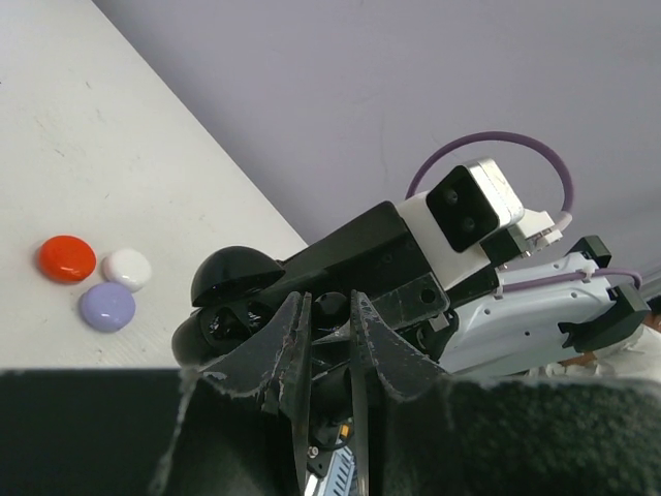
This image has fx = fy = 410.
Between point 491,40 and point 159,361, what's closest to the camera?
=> point 159,361
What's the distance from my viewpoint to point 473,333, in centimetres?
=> around 38.1 cm
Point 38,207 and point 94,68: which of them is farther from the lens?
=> point 94,68
